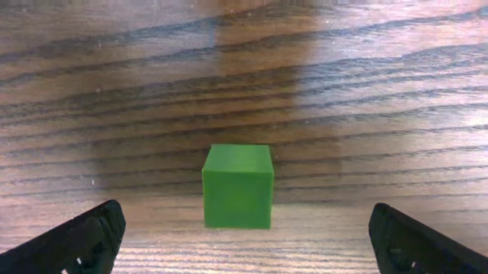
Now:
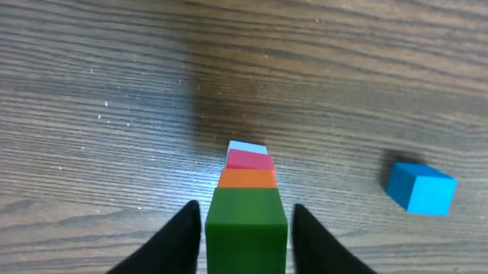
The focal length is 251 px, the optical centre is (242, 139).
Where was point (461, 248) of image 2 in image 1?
out of view
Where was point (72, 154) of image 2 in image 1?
out of view
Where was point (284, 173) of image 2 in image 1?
out of view
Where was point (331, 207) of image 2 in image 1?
out of view
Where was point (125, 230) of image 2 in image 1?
[31, 42]
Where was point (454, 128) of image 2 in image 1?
out of view
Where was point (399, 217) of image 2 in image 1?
out of view
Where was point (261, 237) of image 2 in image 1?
on the gripper
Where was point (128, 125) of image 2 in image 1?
out of view
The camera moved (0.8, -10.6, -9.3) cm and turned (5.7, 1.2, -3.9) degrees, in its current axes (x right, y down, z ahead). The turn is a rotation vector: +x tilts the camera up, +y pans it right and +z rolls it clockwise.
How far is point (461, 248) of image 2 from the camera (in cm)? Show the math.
Same point in image 1: out of view, so can't triangulate
Estimated depth ≈ 19.6 cm
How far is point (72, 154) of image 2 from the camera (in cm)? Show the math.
Same point in image 1: out of view, so can't triangulate
Estimated depth ≈ 18.0 cm
